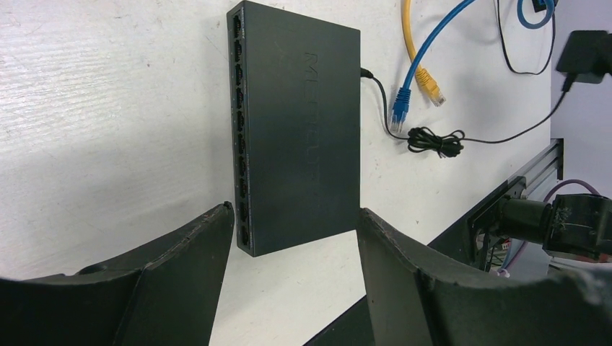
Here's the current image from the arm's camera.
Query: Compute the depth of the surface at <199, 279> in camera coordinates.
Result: around 106 mm
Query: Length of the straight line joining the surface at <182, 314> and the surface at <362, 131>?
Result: around 232 mm
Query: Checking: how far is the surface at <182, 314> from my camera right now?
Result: around 92 mm
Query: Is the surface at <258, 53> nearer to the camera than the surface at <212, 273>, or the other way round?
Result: the surface at <212, 273>
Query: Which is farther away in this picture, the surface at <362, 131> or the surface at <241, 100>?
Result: the surface at <362, 131>
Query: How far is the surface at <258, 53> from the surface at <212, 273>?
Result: around 133 mm
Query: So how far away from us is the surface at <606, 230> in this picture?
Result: around 376 mm
